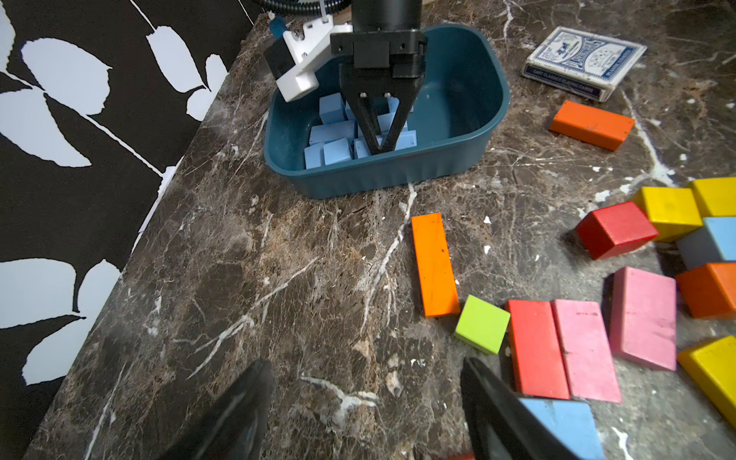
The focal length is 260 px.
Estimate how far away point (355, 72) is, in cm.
21.0
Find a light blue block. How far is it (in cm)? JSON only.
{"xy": [331, 102], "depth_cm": 33.6}
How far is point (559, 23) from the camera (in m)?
0.34
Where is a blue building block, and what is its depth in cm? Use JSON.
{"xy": [326, 133], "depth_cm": 33.4}
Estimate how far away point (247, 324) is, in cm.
26.7
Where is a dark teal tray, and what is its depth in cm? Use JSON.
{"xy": [461, 106], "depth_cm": 31.5}
